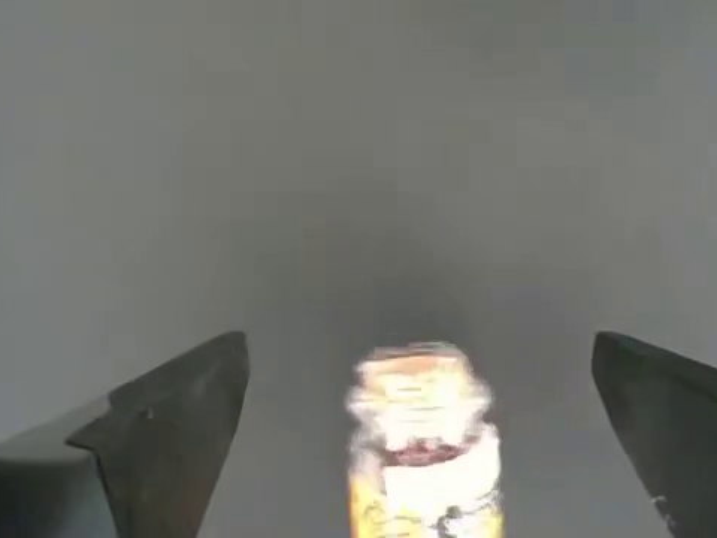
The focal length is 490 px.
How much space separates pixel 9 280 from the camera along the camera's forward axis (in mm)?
159

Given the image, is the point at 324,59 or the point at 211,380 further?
the point at 324,59

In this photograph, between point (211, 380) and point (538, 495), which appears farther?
point (538, 495)

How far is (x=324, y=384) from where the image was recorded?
0.154m

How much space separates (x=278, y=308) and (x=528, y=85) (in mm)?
101

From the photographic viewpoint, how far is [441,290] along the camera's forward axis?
0.148m

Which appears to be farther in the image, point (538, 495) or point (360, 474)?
point (538, 495)

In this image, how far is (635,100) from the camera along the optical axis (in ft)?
0.457

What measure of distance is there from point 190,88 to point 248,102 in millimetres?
19

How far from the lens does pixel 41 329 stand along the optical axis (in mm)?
160

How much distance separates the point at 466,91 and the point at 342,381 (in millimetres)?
96

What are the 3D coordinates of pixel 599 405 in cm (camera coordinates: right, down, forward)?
(7.5, 4.3, 14.8)

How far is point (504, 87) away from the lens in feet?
0.466

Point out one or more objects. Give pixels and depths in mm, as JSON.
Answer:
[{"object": "small pinkish-lidded spice jar", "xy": [421, 435], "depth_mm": 107}]

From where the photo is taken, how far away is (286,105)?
14.8 cm

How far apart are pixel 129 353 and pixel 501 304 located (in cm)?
11.9

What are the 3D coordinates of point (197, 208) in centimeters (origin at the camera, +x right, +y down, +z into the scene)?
(-5.0, -1.9, 15.2)

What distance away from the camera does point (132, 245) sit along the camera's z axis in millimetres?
155
